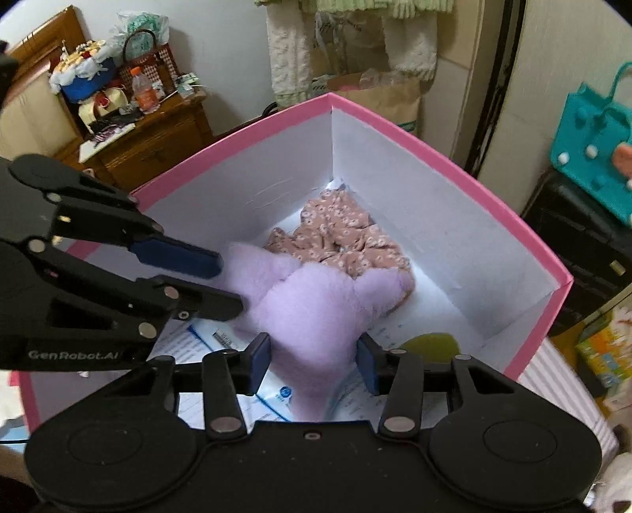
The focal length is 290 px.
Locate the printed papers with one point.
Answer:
[253,399]

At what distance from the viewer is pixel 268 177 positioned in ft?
0.718

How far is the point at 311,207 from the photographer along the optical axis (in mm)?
237

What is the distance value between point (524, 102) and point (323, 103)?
0.757 m

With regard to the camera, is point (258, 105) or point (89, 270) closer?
point (89, 270)

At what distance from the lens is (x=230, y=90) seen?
1129mm

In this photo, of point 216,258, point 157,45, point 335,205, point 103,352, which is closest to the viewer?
point 103,352

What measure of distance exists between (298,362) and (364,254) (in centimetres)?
9.9

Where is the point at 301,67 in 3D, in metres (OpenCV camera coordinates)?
(-0.025, -0.572, 0.667)

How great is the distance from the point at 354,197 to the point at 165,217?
0.501ft

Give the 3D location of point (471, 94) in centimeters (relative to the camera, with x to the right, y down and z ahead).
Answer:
(56.2, -63.1, 77.5)

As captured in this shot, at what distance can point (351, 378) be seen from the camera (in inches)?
7.90

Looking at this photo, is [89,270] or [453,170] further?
[453,170]

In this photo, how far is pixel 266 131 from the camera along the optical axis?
186mm

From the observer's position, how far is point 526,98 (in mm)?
530

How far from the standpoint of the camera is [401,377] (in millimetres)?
82

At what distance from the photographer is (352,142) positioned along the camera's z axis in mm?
210

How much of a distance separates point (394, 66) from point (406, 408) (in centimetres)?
108.3
